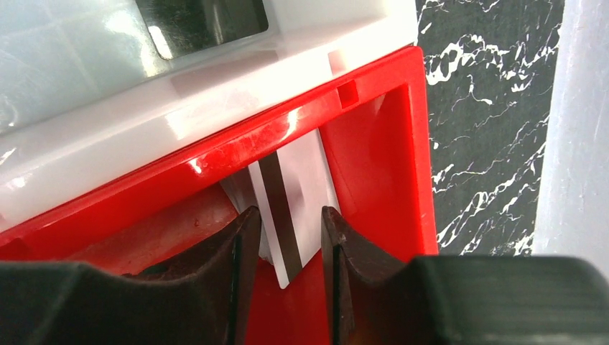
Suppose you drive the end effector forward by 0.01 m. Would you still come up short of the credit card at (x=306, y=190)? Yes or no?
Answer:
Yes.
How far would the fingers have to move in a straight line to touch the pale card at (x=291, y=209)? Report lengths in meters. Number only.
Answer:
0.021
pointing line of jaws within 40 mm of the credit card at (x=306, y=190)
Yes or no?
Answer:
Yes.
